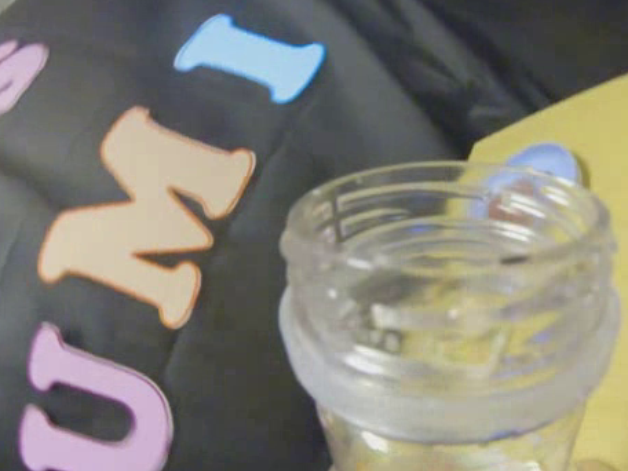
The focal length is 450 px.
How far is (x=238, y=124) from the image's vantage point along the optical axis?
0.844 m

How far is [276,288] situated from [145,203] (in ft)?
0.993

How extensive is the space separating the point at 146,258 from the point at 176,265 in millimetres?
59

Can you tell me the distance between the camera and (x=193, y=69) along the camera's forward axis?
84.8 centimetres

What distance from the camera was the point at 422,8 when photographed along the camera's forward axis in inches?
37.51

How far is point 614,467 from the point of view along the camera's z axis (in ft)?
0.708

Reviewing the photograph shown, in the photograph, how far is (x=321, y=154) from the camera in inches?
33.67

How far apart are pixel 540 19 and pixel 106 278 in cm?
107.5

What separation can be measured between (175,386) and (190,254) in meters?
0.259

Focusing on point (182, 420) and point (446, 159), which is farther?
point (446, 159)

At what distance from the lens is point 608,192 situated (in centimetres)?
40.3

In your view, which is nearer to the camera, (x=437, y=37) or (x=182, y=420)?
(x=182, y=420)

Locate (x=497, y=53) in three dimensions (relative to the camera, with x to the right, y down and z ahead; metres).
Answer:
(0.390, -0.535, 0.962)

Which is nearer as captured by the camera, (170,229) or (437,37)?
(170,229)

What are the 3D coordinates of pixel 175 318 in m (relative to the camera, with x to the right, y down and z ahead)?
(-0.246, 0.149, 0.754)

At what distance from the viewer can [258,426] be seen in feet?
2.426

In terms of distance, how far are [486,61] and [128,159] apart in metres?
0.788

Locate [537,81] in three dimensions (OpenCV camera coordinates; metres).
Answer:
(0.496, -0.463, 0.959)

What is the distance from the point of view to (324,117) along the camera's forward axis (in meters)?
0.871

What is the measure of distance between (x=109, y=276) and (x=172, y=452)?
36.5cm

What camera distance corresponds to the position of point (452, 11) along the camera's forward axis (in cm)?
95.9
